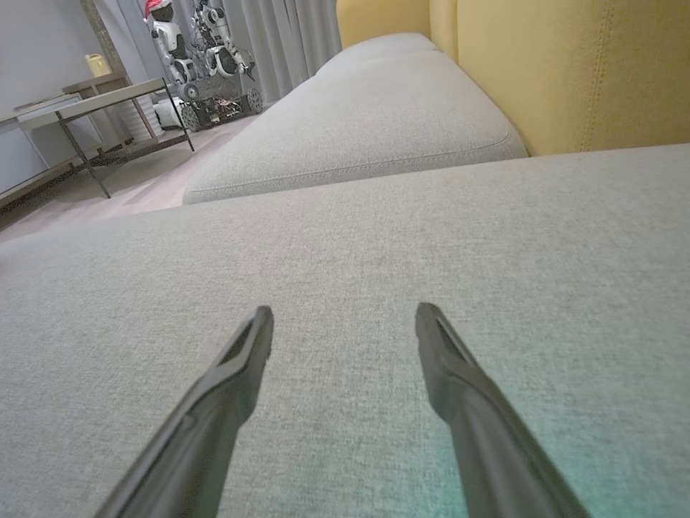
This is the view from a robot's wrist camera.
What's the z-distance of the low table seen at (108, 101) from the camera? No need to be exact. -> 180 cm
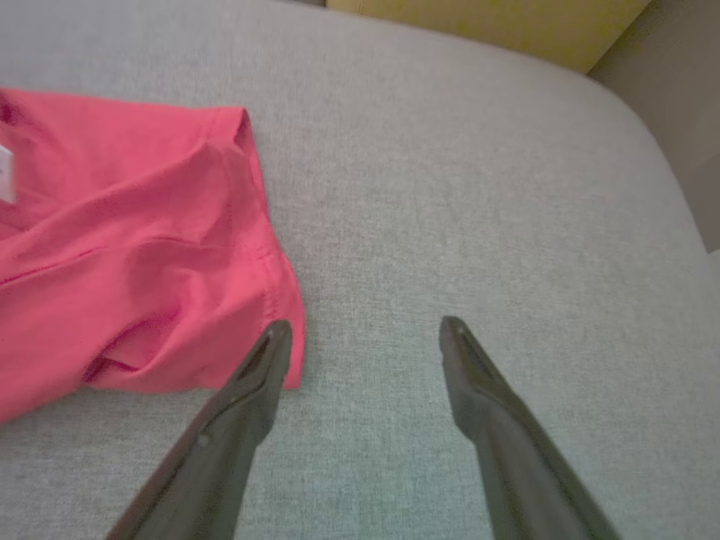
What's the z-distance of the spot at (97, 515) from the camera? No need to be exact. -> 12 cm
